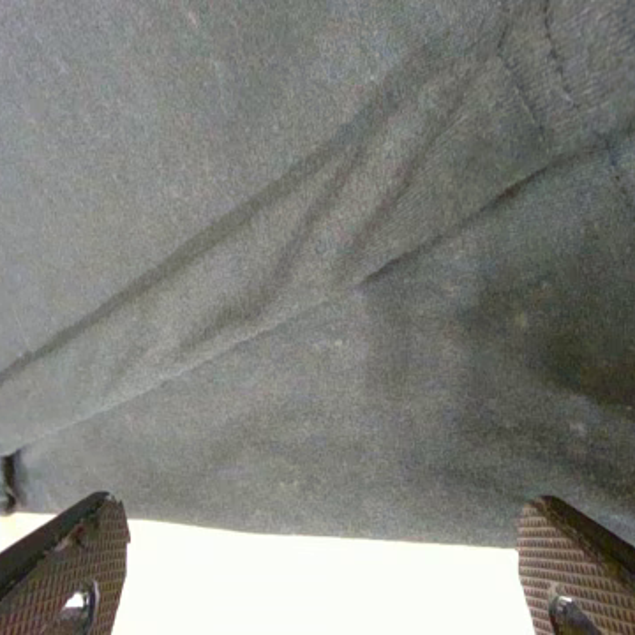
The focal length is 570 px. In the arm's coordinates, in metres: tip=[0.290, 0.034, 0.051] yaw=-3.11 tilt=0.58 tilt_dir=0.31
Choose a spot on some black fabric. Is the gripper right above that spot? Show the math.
Black fabric: at (320, 265)
Spot straight below the gripper: (459, 342)
Error right in the image ≈ -0.040 m
Error up in the image ≈ 0.009 m
Image right, in the arm's axes = (cos(yaw), sin(yaw)) = (cos(-3.11), sin(-3.11)) = (-1.000, -0.032)
Image up, in the arm's axes = (-sin(yaw), cos(yaw)) = (0.032, -1.000)
Move = error right × image right + error up × image up = -0.040 × (-1.000, -0.032) + 0.009 × (0.032, -1.000) = (0.040, -0.008) m
Target = tip + move = (0.290, 0.034) + (0.040, -0.008) = (0.330, 0.026) m
Length of the move = √(0.040² + (-0.008)²) = 0.041 m
Lined up (within 0.02 m)? 0.041 ≥ 0.02, so no
